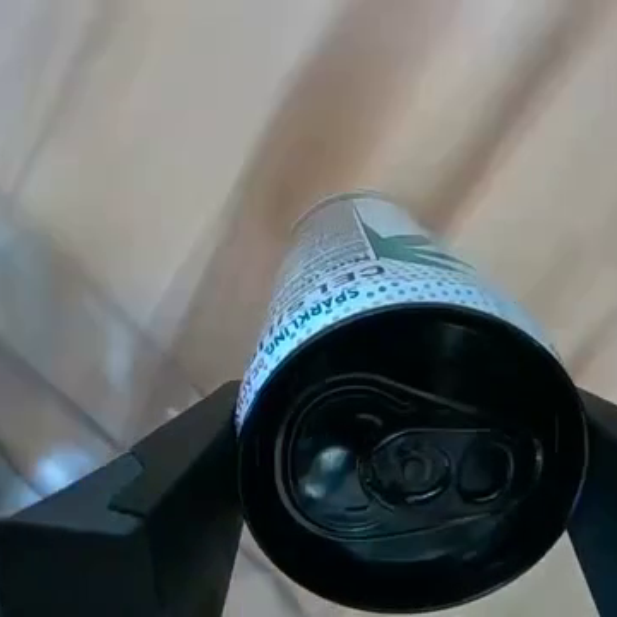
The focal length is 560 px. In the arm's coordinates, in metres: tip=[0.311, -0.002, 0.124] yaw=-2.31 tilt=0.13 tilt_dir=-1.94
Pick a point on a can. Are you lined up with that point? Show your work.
Can: pixel (412, 420)
Spot straight below the gripper: (408, 409)
Gap right in the picture ≈ -0.004 m
Gap up in the picture ≈ 0.012 m
Picture right, in the arm's axes = (cos(yaw), sin(yaw)) = (cos(-2.31), sin(-2.31)) = (-0.674, -0.739)
Picture up, in the arm's axes = (-sin(yaw), cos(yaw)) = (0.739, -0.674)
Move = gap right × picture right + gap up × picture up = -0.004 × (-0.674, -0.739) + 0.012 × (0.739, -0.674) = (0.012, -0.005) m
Goal = tip + move = (0.311, -0.002) + (0.012, -0.005) = (0.323, -0.007) m
Distance to move = √(0.012² + (-0.005)²) = 0.013 m
Lined up (within 0.02 m)? 0.013 < 0.02, so yes
